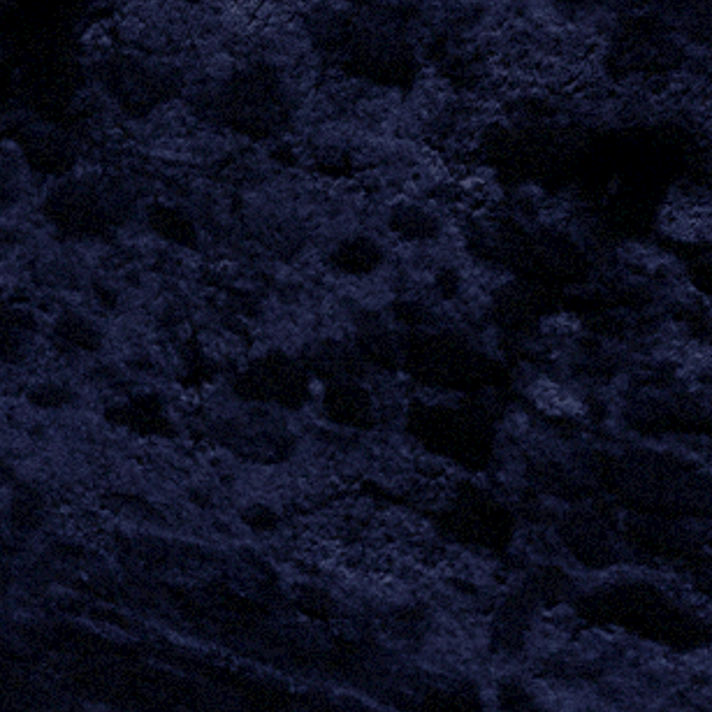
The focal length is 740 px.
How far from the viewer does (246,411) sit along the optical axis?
1780mm

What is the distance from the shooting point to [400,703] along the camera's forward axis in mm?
1842

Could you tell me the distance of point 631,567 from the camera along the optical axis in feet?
5.20

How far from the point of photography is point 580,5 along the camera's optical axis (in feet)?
4.52

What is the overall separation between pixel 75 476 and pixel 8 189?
77 centimetres

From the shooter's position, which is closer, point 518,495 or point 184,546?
point 518,495

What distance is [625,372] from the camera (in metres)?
1.50

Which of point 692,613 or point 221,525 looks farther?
point 221,525

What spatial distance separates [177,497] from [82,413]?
34cm

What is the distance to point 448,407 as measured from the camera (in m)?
1.63

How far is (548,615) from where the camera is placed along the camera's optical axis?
65.7 inches

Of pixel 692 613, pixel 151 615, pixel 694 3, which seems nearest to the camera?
pixel 694 3

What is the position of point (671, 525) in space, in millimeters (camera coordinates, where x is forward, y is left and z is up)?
(1541, -649, -352)

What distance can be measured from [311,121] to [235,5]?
286 mm

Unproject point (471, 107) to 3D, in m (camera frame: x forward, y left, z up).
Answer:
(1.47, -0.22, 0.48)

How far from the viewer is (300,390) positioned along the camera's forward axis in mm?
1724

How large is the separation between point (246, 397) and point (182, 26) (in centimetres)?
83

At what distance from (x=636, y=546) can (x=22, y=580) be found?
5.57 ft

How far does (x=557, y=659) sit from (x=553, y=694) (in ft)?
0.31

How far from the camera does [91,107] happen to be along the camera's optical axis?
172 centimetres

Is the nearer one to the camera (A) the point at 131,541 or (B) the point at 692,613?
(B) the point at 692,613

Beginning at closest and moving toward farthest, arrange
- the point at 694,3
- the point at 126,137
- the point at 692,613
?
the point at 694,3 < the point at 692,613 < the point at 126,137

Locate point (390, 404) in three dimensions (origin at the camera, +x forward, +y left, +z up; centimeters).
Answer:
(167, -8, -11)
